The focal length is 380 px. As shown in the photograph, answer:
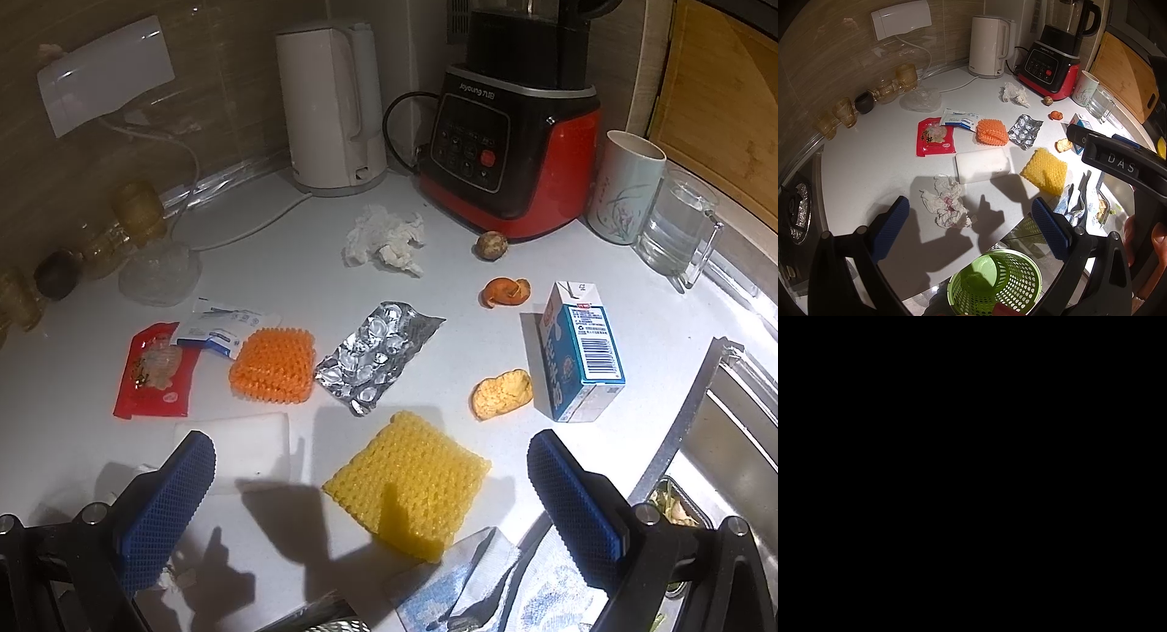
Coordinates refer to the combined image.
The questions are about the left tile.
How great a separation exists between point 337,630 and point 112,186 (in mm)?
628

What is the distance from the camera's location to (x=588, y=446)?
27.3 centimetres

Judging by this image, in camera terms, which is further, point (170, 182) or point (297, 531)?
point (170, 182)

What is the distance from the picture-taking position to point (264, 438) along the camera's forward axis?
270mm

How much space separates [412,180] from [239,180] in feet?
0.966

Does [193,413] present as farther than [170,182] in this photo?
No

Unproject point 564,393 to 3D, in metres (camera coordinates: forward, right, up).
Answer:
(0.272, 0.140, -0.060)

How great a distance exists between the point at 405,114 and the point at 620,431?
1.617ft

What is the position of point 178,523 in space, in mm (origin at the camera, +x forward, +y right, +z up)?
(77, -54, -54)

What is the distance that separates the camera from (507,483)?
0.853 feet

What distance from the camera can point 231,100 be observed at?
0.498m

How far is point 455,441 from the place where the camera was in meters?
0.286

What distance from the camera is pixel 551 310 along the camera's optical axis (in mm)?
318

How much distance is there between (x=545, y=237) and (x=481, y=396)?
0.263 m

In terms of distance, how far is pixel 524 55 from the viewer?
1.039 ft

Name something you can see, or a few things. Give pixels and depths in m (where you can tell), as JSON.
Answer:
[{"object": "sink", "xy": [752, 477]}, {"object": "cloth", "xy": [500, 593], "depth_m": 0.188}, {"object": "yellow net", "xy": [409, 489]}, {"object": "milk carton", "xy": [580, 353], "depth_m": 0.257}]

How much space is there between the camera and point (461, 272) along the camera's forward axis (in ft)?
1.362

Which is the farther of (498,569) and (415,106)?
(415,106)
